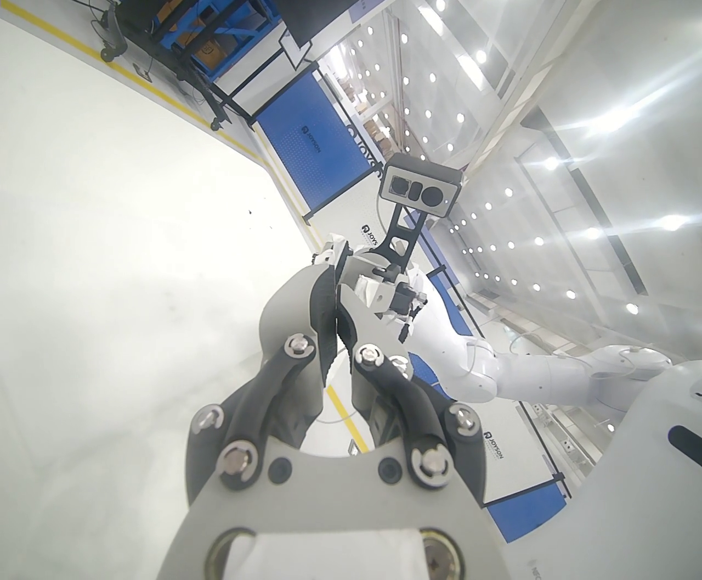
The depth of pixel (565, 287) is 18.3ft.
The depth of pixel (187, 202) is 1.3ft.
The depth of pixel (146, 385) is 0.7ft.
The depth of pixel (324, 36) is 9.3ft.
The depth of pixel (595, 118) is 11.2ft.
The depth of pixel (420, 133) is 22.4ft.
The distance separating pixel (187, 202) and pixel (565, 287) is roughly 24.0ft.
